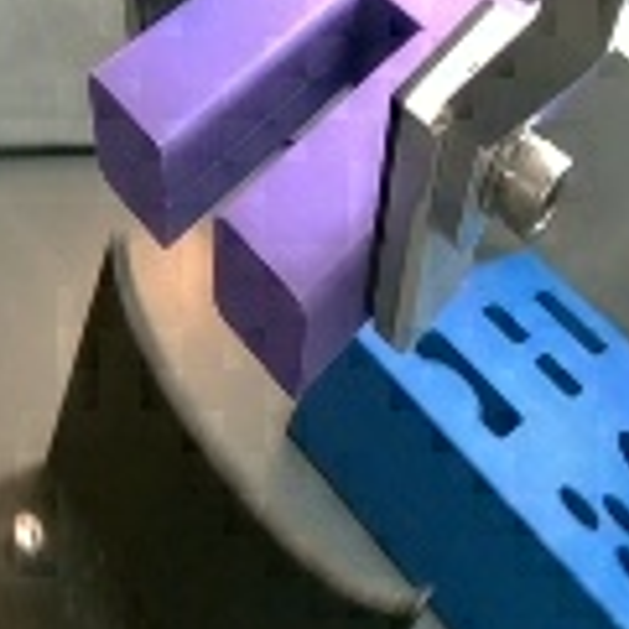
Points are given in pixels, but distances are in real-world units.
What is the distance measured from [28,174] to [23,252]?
57mm

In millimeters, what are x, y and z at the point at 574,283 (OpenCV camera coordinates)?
(183, -16, 590)

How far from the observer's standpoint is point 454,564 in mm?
321

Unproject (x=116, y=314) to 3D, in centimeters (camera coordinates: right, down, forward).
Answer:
(-6.0, 0.0, 24.0)

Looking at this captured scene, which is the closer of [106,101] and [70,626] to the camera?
[106,101]

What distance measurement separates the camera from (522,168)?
11.3 cm

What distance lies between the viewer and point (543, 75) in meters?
0.11

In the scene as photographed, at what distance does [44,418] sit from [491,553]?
0.563 ft

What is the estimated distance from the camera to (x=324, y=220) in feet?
0.41

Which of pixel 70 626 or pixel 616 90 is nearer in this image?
pixel 70 626

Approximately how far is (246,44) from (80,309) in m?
0.23

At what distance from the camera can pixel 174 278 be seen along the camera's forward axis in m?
0.40

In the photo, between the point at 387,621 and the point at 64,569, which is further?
the point at 64,569

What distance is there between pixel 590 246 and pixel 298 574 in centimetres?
43.1

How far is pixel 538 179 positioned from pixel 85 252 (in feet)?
0.98

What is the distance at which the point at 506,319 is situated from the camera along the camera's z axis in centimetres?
43.4

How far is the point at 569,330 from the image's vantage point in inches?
19.07

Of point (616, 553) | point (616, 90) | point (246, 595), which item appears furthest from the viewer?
point (616, 90)

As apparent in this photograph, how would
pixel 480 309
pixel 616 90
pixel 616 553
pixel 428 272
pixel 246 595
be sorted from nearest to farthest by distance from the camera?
1. pixel 428 272
2. pixel 246 595
3. pixel 616 553
4. pixel 480 309
5. pixel 616 90

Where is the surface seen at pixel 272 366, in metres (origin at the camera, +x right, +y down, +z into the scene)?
(-0.007, 0.006, 0.132)

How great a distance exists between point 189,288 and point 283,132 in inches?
9.96

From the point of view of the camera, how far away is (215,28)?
14.2 cm

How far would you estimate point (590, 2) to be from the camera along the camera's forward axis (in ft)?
0.33
